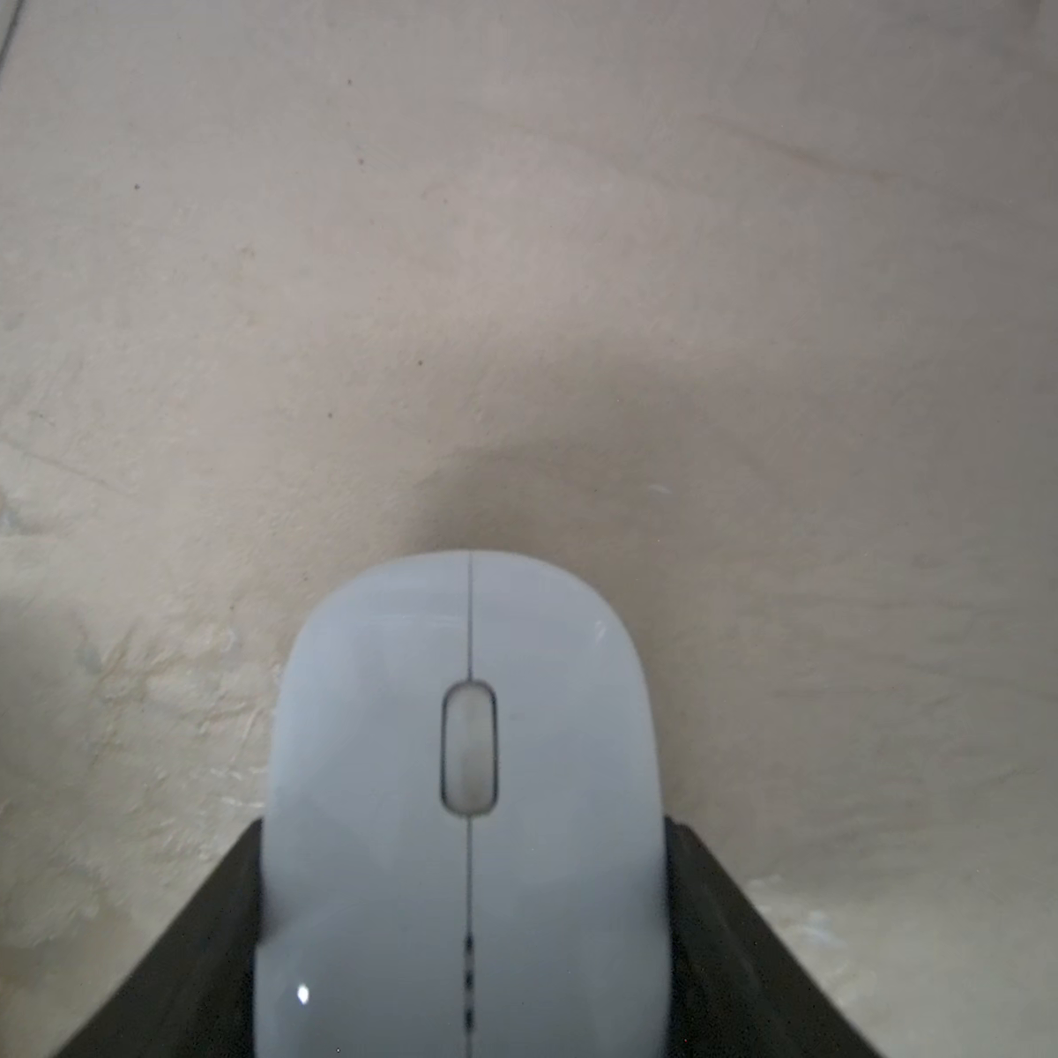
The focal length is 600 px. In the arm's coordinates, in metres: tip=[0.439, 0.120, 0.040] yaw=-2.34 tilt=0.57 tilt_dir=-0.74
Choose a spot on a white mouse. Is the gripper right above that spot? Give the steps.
White mouse: pixel (467, 920)
Spot straight below the gripper: (476, 862)
Error right in the image ≈ -0.001 m
Error up in the image ≈ 0.002 m
Image right, in the arm's axes = (cos(yaw), sin(yaw)) = (cos(-2.34), sin(-2.34)) = (-0.696, -0.718)
Image up, in the arm's axes = (-sin(yaw), cos(yaw)) = (0.718, -0.696)
Move = error right × image right + error up × image up = -0.001 × (-0.696, -0.718) + 0.002 × (0.718, -0.696) = (0.002, -0.001) m
New position = tip + move = (0.439, 0.120) + (0.002, -0.001) = (0.441, 0.119) m
Distance to move = √(0.002² + (-0.001)²) = 0.002 m
Lined up (within 0.02 m)? 0.002 < 0.02, so yes
